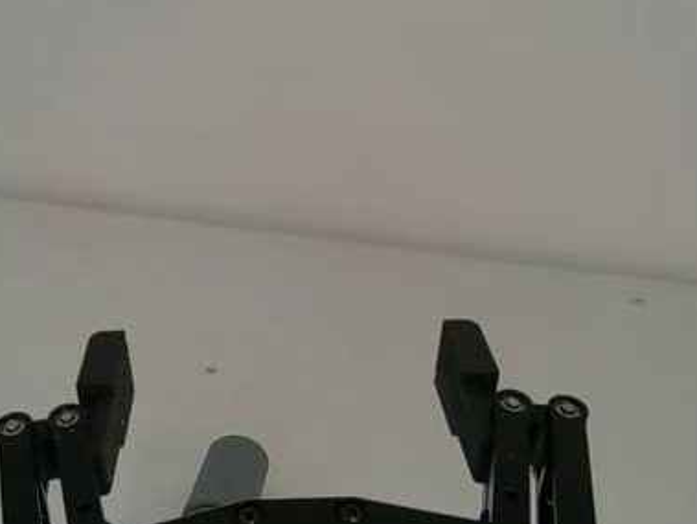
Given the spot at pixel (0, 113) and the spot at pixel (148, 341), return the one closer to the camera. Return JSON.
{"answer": "spot at pixel (148, 341)"}

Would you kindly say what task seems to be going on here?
Possibly reaching for a rounded object, though it's unclear

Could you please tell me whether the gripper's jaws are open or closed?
The gripper's jaws are open, with a wide gap between them.

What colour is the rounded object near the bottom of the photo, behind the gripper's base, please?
Grey

